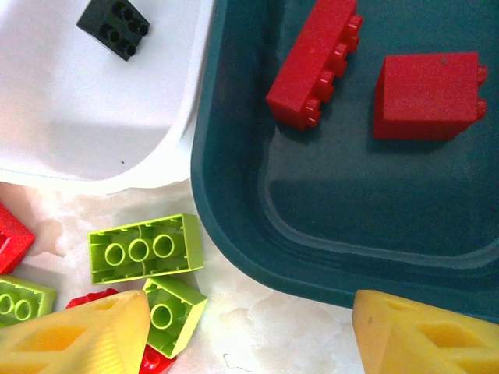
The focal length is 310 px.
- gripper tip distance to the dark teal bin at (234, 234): 4 centimetres
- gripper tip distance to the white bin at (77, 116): 20 centimetres
